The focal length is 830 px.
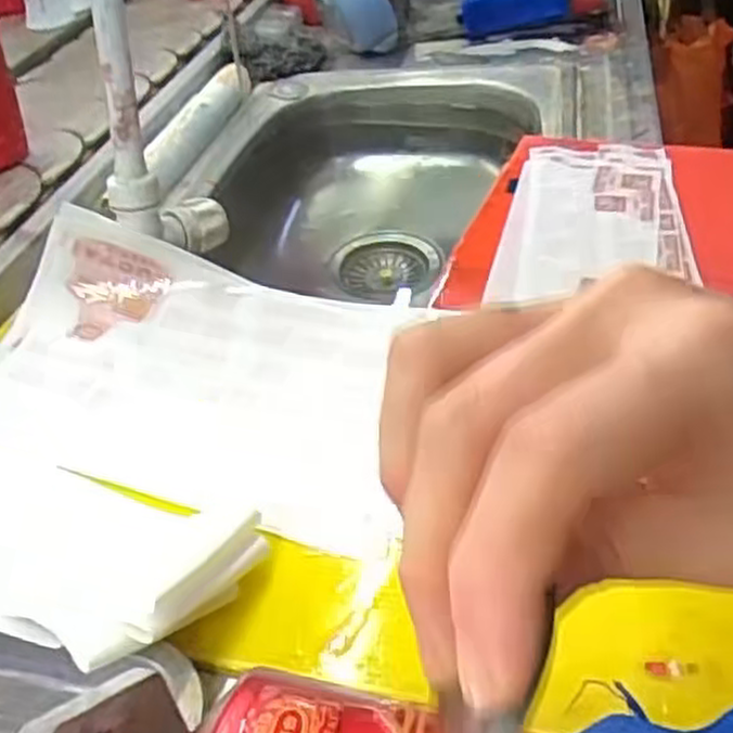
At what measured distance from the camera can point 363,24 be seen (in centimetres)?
94.4

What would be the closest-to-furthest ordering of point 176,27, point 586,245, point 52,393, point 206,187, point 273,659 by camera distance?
point 273,659
point 52,393
point 586,245
point 206,187
point 176,27

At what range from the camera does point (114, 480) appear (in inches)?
18.29

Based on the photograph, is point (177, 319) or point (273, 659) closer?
point (273, 659)

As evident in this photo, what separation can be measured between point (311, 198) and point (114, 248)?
281 mm

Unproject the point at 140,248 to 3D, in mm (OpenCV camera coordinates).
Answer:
(-156, -81, 566)

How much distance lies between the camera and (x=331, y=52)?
3.271 ft

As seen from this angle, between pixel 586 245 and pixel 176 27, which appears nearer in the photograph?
pixel 586 245

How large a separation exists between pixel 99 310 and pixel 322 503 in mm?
242

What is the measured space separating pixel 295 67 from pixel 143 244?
0.447m

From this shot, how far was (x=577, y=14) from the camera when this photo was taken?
950 mm

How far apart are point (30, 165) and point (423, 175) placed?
0.376 meters

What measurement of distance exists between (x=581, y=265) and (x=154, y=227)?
292mm

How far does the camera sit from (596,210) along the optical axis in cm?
61.5

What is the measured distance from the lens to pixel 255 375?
20.36 inches

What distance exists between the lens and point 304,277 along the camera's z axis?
706 mm

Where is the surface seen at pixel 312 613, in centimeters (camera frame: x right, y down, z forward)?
(-2.5, 11.2, 38.6)

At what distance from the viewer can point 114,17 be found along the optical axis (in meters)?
0.497

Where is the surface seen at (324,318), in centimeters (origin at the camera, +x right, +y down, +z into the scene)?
(-2.7, -3.2, 53.6)

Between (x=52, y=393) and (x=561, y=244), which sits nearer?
(x=52, y=393)

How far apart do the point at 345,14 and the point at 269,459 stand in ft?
2.145

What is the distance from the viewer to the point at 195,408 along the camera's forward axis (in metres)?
0.503

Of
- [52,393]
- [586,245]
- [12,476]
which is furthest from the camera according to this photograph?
[586,245]
